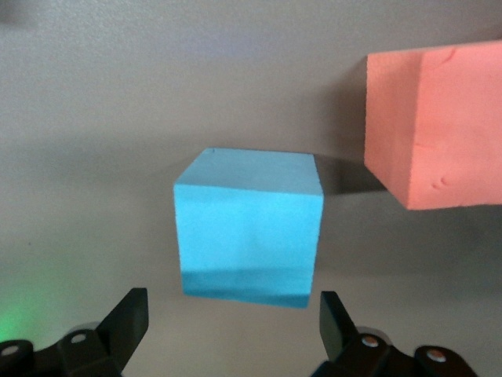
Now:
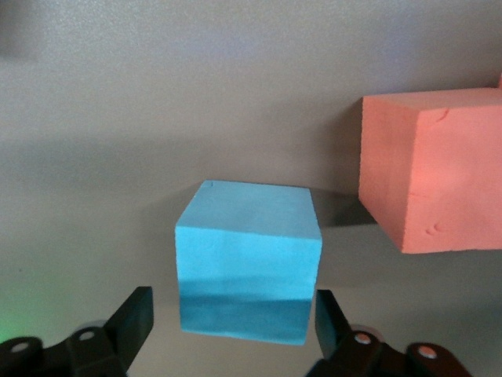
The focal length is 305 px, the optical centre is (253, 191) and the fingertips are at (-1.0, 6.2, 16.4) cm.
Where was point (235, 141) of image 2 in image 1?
[236, 107]
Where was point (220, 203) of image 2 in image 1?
[220, 166]
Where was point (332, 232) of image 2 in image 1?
[338, 199]
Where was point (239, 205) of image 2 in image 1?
[240, 167]
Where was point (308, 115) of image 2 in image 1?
[311, 76]
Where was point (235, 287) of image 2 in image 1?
[236, 247]
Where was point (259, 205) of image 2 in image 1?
[260, 167]
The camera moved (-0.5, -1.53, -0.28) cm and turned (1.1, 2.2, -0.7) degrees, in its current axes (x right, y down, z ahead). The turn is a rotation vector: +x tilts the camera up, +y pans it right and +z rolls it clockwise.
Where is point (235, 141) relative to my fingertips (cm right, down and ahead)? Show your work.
Match in image 1: (236, 107)
Lens distortion: small
With the camera's turn undone = (236, 107) rotated by (-1.1, -2.2, 0.7) degrees = (225, 113)
Disparity in y = 113 - 141 = -28 px
Pixels from centre = 113 - 191 = -78 px
Depth = (focal length * move down - pixels from centre * move ahead) / disparity = (305 * (-1.53) - (-78) * (-0.28)) / (-28) = (-466.65 - 21.84) / (-28) = -488.49 / (-28) = 17.4 cm
Right of the camera = (x - centre x) * depth / focal length = (235 - 253) * 17.4 / 305 = -1.0 cm
Down from the camera = (y - centre y) * depth / focal length = (141 - 191) * 17.4 / 305 = -2.9 cm
Offset = (right, down, depth) - fingertips = (-1.0, -2.9, 17.4) - (-1.0, 6.2, 16.4) = (0.0, -9.1, 1.0) cm
Between the fingers? no
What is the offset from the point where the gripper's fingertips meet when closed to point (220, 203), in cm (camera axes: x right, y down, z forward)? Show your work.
Match in image 1: (220, 166)
Lens distortion: small
With the camera's turn undone = (220, 166) rotated by (-1.1, -2.2, 0.7) degrees = (208, 171)
Disparity in y = 171 - 203 = -32 px
Pixels from centre = 171 - 191 = -20 px
Depth = (focal length * move down - pixels from centre * move ahead) / disparity = (305 * (-1.53) - (-20) * (-0.28)) / (-32) = (-466.65 - 5.6) / (-32) = -472.25 / (-32) = 14.8 cm
Right of the camera = (x - centre x) * depth / focal length = (220 - 253) * 14.8 / 305 = -1.6 cm
Down from the camera = (y - centre y) * depth / focal length = (203 - 191) * 14.8 / 305 = 0.6 cm
Offset = (right, down, depth) - fingertips = (-1.6, 0.6, 14.8) - (-1.0, 6.2, 16.4) = (-0.6, -5.6, -1.6) cm
Between the fingers? no
